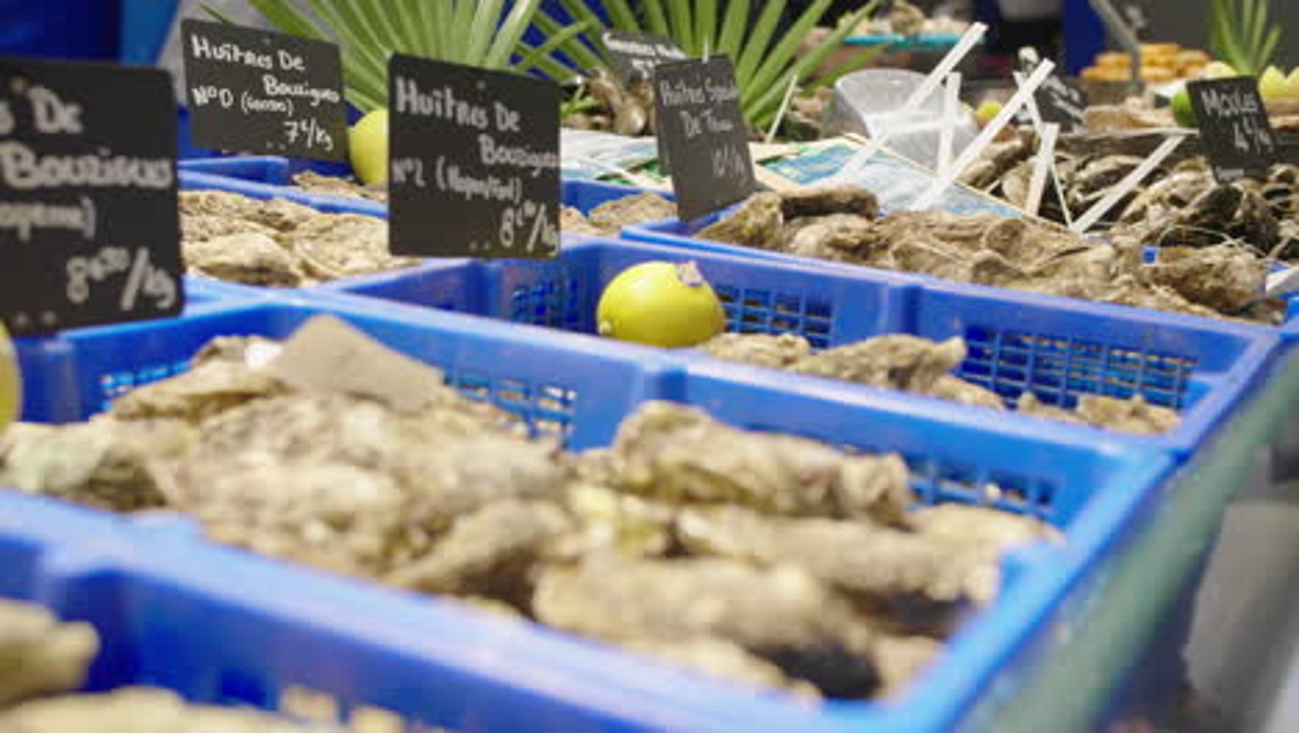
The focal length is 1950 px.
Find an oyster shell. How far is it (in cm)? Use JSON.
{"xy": [717, 612], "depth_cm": 70.1}
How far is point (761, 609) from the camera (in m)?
0.699
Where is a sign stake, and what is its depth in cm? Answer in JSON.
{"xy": [986, 137], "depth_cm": 142.2}
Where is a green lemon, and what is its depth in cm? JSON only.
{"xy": [661, 306], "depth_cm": 108.9}
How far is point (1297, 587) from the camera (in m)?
0.954
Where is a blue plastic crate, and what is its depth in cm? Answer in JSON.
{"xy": [892, 306], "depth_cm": 112.7}
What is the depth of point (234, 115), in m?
1.369
